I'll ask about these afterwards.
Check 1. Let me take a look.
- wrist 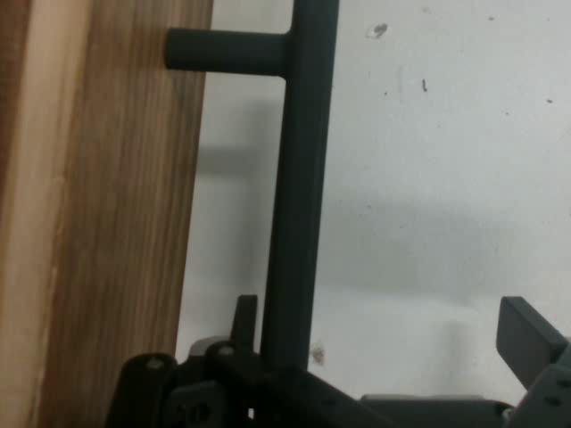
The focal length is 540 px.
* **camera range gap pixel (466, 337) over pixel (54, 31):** 11.0cm
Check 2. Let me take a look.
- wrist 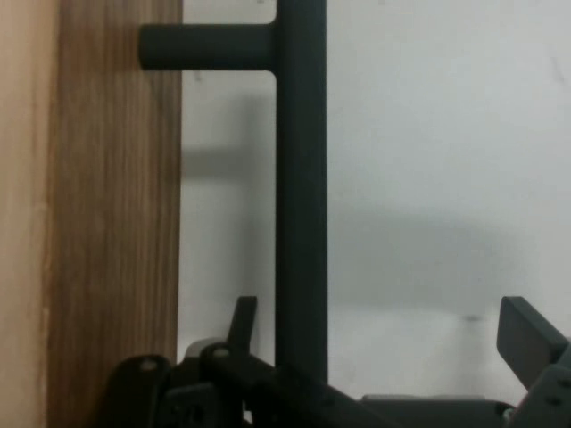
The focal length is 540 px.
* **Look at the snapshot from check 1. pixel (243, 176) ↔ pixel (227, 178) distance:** 0.8cm
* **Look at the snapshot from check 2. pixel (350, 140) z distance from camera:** 23.1cm
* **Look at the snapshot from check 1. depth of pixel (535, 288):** 23.1cm
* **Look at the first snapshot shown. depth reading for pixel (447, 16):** 24.8cm
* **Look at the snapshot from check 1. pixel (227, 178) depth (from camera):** 25.1cm
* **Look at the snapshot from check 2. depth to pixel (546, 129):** 22.6cm
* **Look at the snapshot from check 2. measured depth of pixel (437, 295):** 22.3cm
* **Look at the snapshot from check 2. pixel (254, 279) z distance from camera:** 22.9cm
